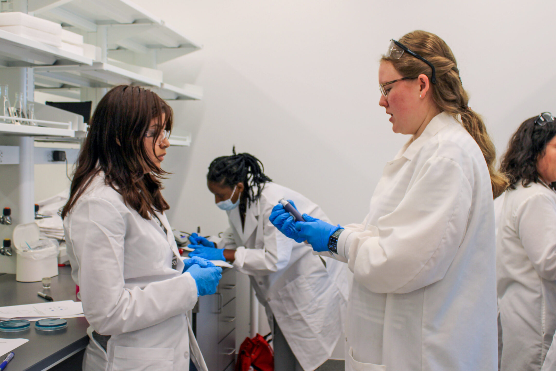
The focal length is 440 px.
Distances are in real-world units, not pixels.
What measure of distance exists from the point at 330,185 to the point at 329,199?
89 mm

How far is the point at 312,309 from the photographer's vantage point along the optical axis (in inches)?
83.0

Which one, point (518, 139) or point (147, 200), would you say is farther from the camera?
point (518, 139)

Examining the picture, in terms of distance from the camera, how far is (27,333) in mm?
1247

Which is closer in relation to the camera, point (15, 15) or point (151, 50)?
point (15, 15)

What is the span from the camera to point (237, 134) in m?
2.92

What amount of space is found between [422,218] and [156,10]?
8.51 feet

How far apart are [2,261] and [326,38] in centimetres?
218

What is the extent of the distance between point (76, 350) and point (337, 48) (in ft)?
7.40

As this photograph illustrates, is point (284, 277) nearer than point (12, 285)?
No

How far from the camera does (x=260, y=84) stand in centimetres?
287

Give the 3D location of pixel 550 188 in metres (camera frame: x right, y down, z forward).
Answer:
(1.15, 0.01, 1.89)

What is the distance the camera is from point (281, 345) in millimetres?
2192

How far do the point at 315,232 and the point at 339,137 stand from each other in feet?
5.18

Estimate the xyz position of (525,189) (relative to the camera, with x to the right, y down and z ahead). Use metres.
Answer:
(0.99, 0.02, 1.79)

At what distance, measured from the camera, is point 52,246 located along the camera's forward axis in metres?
1.93

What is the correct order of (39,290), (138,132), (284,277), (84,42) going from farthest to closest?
(84,42)
(284,277)
(39,290)
(138,132)

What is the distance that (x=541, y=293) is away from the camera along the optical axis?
5.68ft

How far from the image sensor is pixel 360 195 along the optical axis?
279cm

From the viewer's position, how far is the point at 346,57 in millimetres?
2772

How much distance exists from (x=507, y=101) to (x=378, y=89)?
30.1 inches

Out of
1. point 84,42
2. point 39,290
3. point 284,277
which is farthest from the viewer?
point 84,42

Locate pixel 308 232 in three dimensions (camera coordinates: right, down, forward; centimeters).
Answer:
(9, 14, 132)
